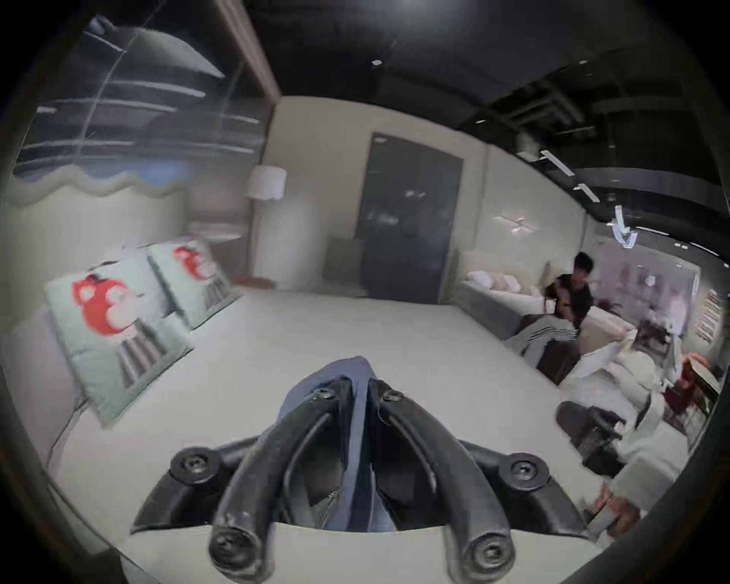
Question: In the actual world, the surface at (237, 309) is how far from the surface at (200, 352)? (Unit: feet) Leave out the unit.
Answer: 1.3

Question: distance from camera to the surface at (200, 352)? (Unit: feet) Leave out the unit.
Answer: 1.9

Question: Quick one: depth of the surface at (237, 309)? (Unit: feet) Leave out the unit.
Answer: 3.1

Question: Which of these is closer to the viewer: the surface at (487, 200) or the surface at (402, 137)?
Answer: surface at (402, 137)

